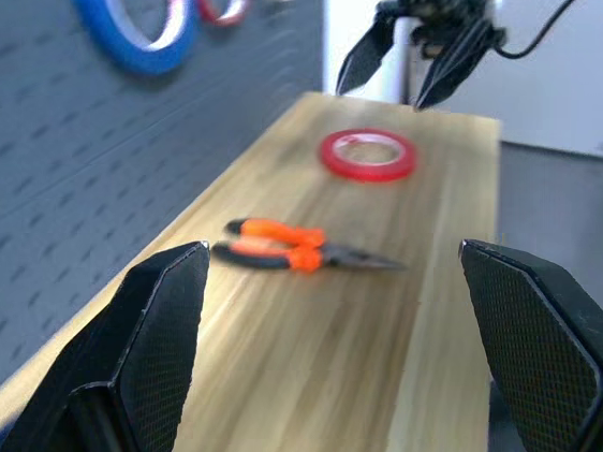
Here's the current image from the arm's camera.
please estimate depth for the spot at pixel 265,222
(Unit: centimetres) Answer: Approximately 37.1 centimetres.
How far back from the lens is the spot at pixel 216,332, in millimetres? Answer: 290 millimetres.
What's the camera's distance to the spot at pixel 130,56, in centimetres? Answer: The camera is 29.2 centimetres from the spot at pixel 130,56.
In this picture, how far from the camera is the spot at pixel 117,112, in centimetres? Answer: Depth: 31.3 centimetres.
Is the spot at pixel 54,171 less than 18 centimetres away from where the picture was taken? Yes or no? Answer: no
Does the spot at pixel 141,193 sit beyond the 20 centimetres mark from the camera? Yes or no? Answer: yes
